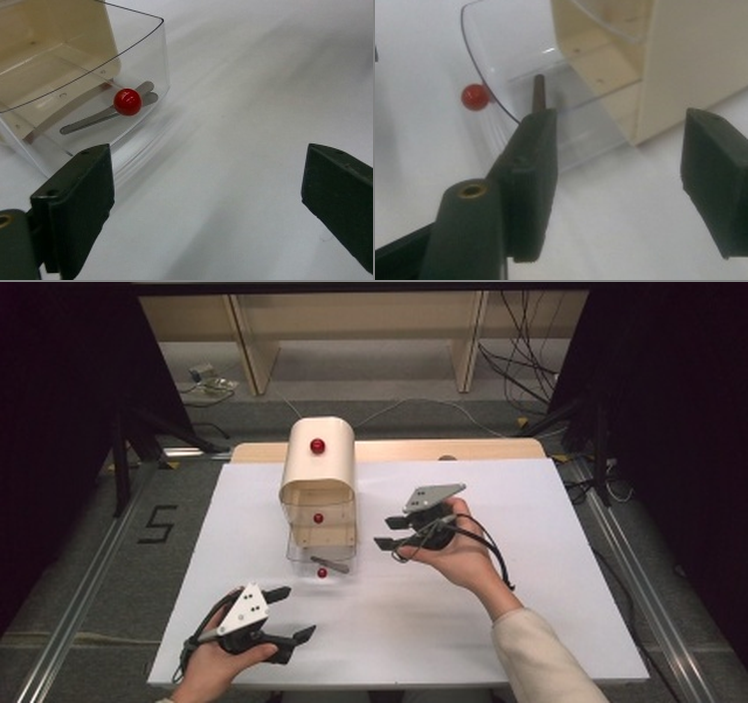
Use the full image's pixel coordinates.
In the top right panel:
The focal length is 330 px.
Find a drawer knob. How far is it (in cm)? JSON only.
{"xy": [475, 96], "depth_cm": 20.4}
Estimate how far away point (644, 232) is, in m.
0.208
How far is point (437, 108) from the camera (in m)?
0.278
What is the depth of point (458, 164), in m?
0.243
